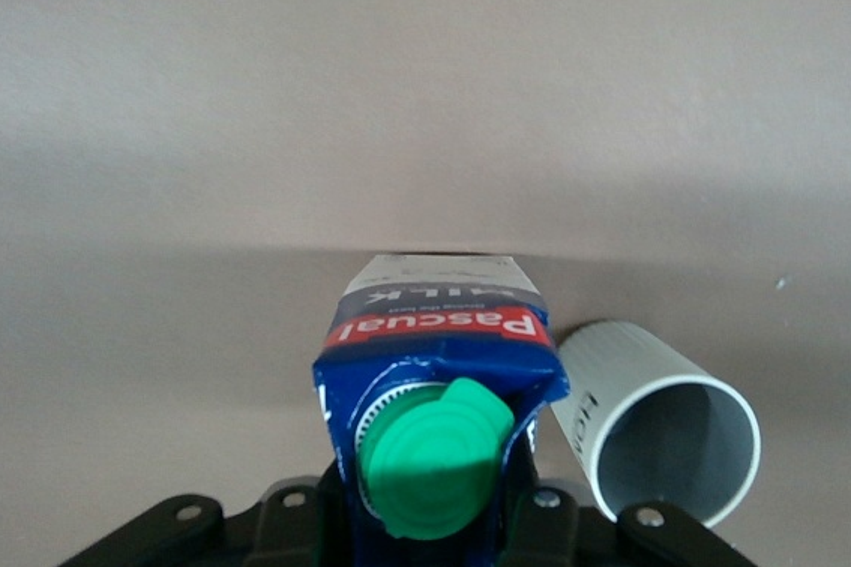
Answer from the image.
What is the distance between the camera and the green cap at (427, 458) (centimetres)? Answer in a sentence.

In camera coordinates, the green cap at (427, 458) has a depth of 12.1 centimetres.

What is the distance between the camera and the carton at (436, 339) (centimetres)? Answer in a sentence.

In camera coordinates, the carton at (436, 339) has a depth of 13.2 centimetres.

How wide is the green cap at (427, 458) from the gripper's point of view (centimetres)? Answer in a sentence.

The span of the green cap at (427, 458) from edge to edge is 3.5 centimetres.

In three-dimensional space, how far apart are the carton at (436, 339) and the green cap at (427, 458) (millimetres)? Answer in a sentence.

Going straight from the carton at (436, 339) to the green cap at (427, 458) covers 26 millimetres.

